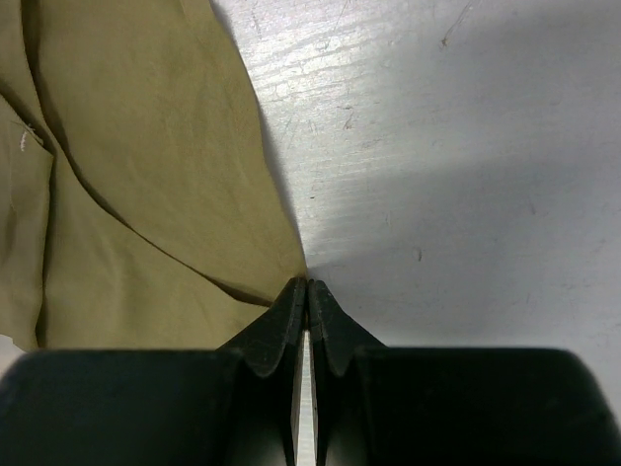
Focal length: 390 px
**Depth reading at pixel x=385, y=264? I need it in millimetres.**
140

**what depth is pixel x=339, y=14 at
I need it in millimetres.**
115

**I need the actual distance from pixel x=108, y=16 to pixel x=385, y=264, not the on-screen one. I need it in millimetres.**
127

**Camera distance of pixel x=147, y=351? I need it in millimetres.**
34

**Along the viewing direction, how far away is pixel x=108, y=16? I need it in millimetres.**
129

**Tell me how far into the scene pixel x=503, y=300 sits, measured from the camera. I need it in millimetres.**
136

